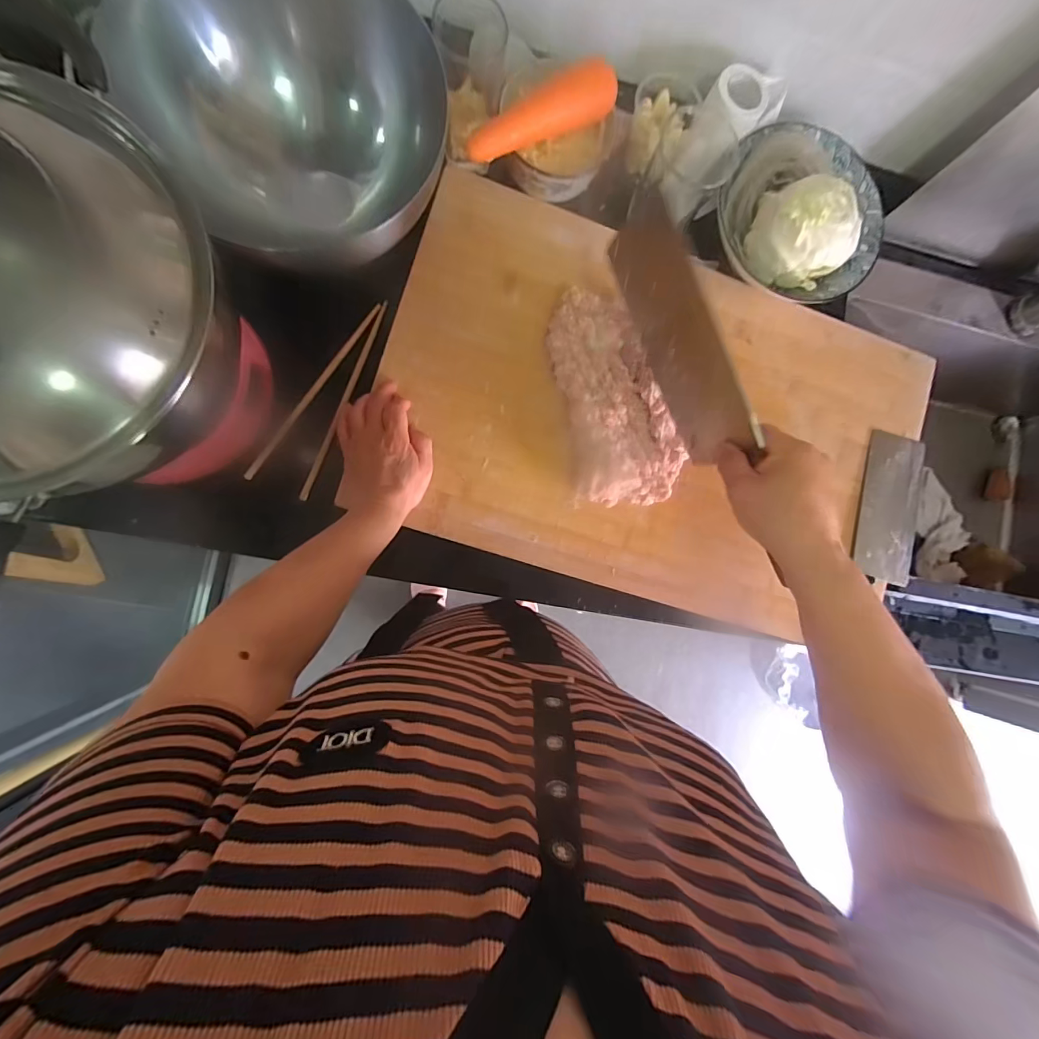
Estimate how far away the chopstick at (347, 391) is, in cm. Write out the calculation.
Endpoints: (385, 304), (302, 501)
Physical size ≈ 23.0 cm
Size in pixels = √((385 - 302)² + (501 - 304)²) = 214 px
Focal length ≈ 440 px
Distance = focal length · physical size / size in pixels = 440 · 23.0 / 214 = 47.3 cm
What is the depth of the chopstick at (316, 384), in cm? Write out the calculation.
Endpoints: (380, 304), (246, 480)
Physical size ≈ 23.7 cm
Size in pixels = √((380 - 246)² + (480 - 304)²) = 221 px
Distance = focal length · physical size / size in pixels = 440 · 23.7 / 221 = 47.2 cm
